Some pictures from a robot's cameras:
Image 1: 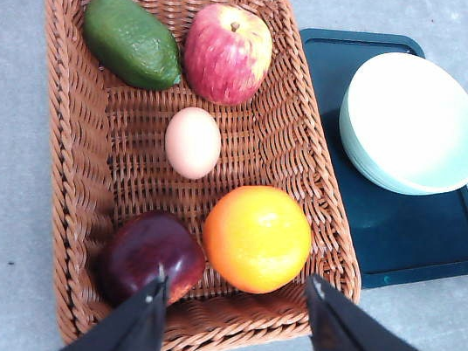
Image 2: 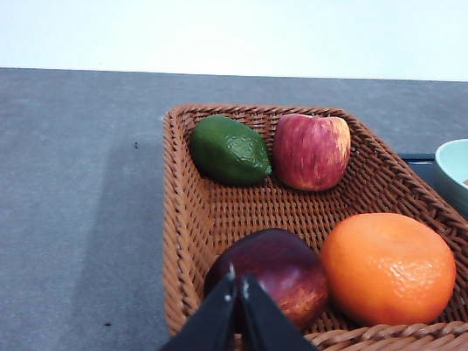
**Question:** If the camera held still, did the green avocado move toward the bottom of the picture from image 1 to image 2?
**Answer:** yes

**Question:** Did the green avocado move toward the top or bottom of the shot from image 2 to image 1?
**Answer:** top

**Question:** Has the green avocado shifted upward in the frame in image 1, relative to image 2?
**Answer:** yes

